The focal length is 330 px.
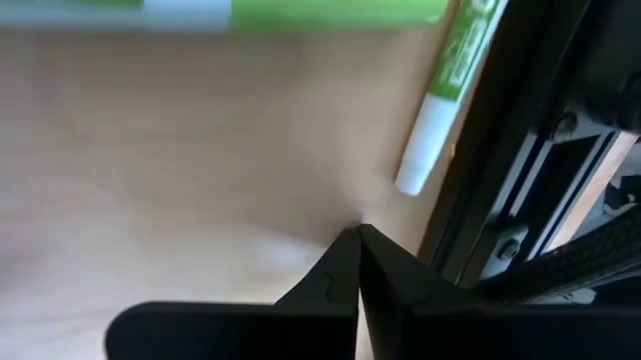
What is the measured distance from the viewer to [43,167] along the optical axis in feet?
0.209

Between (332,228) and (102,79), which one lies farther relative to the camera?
(332,228)

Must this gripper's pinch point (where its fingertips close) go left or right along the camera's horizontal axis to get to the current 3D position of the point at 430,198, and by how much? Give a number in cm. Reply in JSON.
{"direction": "right", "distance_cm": 3.3}

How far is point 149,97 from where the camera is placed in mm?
69

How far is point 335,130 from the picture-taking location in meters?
0.094

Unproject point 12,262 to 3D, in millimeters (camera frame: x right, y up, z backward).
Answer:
(-65, -17, -68)

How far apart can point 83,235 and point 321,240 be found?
0.218 feet

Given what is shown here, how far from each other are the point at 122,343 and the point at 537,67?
4.26 inches

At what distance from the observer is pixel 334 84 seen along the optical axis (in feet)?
0.284

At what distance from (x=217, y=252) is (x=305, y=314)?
0.211 ft

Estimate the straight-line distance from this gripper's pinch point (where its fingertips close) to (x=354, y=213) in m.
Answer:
0.009

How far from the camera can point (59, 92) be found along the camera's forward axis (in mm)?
60

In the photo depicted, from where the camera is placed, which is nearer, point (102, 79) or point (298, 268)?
point (102, 79)

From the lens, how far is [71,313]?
8.0 centimetres

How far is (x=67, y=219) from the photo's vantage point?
69mm

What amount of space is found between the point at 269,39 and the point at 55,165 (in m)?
0.051

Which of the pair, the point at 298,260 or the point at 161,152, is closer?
the point at 161,152

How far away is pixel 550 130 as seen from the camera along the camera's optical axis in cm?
7.4

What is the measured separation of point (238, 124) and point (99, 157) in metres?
0.030

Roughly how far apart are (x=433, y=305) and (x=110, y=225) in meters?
0.071

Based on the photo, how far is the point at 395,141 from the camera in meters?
0.107

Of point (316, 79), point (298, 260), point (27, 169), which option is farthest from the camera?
point (298, 260)

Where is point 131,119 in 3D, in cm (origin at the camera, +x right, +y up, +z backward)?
(-4.0, 1.3, -6.9)

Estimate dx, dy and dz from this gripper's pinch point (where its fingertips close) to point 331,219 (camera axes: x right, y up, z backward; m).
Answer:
(-0.007, 0.006, 0.000)

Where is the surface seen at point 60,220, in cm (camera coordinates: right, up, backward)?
(-5.6, -0.8, -6.9)

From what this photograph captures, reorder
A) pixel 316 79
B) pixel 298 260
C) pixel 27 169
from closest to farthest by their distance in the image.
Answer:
pixel 27 169 → pixel 316 79 → pixel 298 260
